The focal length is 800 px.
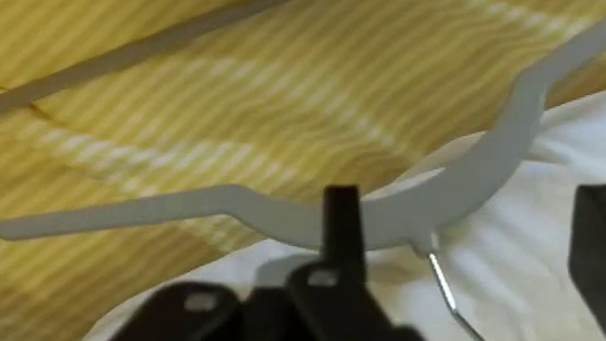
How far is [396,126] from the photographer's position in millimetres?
373

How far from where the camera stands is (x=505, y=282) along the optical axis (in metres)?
0.273

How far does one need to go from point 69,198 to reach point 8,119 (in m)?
0.045

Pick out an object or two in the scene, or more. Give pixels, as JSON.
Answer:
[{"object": "whole hanger", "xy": [465, 188]}]

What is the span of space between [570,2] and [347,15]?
4.02 inches

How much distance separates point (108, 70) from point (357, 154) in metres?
0.120

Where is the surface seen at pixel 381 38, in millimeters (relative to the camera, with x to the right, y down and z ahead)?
(36, -60, 364)

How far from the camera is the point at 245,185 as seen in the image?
1.243ft

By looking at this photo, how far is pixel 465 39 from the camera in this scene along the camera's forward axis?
36.3 centimetres

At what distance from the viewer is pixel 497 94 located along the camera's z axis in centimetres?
36.8

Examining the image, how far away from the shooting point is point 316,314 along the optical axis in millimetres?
117

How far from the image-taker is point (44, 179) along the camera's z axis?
0.370 m

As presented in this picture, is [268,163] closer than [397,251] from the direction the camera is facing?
No

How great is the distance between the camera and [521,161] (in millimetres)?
308

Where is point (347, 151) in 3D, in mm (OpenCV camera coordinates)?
(21, -9, 376)

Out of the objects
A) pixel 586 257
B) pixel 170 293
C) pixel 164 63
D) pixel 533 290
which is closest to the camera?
pixel 170 293

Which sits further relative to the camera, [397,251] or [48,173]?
[48,173]

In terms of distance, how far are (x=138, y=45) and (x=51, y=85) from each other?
0.138 feet
